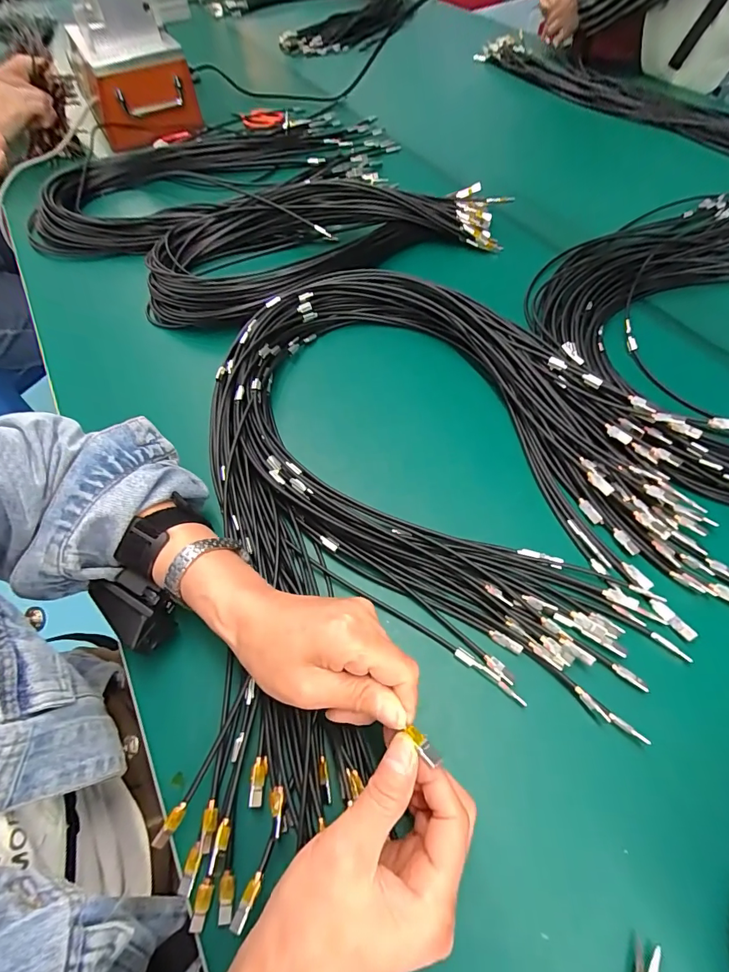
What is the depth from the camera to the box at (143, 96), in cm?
74.1
